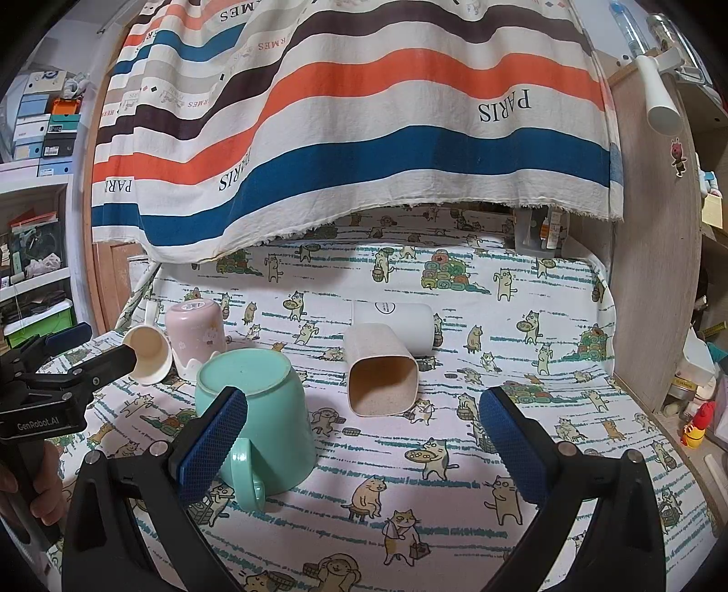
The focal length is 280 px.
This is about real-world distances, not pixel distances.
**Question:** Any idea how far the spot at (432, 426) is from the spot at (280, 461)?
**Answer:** 15.0 centimetres.

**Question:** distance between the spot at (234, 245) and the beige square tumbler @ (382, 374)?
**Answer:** 28.9 centimetres.

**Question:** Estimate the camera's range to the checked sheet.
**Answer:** No checked sheet visible.

